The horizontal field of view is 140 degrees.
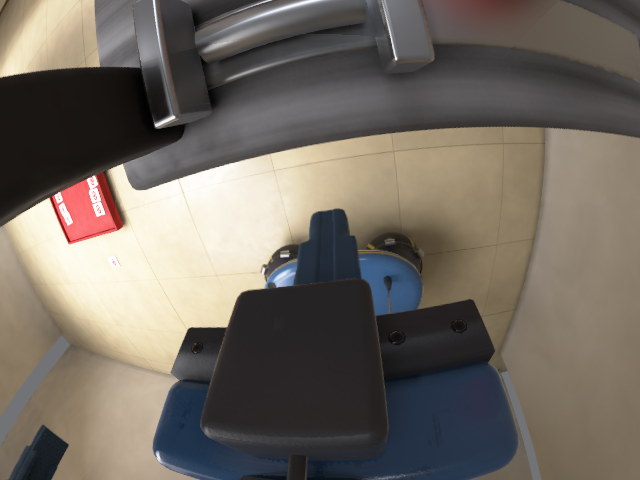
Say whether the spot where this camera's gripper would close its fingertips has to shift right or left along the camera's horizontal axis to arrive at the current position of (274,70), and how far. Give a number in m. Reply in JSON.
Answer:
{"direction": "left", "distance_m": 0.031}

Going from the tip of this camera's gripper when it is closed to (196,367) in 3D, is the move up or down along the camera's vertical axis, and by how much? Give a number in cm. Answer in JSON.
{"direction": "down", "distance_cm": 4.5}

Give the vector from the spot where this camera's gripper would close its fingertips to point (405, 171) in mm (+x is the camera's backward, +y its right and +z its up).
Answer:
(-748, 307, 245)

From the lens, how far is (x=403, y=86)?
113 mm

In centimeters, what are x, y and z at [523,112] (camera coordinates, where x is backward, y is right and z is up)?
(-10.7, 11.8, 7.4)

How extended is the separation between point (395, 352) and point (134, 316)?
2157 mm

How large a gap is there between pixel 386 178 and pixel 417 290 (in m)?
0.417

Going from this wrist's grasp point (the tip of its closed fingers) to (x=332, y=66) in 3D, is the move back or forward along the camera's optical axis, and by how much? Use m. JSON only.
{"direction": "back", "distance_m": 0.045}

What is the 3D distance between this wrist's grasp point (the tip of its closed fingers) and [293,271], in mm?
700

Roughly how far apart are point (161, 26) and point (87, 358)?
3.882 m

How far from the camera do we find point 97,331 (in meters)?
1.896

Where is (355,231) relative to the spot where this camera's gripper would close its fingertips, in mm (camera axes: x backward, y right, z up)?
(-888, 135, 28)

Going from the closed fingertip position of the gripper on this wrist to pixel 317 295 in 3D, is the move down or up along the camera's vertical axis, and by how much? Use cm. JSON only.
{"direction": "down", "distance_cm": 1.8}

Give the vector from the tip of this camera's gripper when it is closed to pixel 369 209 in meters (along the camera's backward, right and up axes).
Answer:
(-0.837, 0.184, 0.111)

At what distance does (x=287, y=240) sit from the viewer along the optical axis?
1103 mm

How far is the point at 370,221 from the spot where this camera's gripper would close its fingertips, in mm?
884

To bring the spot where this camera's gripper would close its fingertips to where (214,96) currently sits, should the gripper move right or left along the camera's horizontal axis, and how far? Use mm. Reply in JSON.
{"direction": "left", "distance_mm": 67}

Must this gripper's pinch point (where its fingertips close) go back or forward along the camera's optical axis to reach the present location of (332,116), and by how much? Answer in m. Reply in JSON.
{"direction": "back", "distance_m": 0.032}

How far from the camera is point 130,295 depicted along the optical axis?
4.812 ft

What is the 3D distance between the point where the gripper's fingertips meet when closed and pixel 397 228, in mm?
913
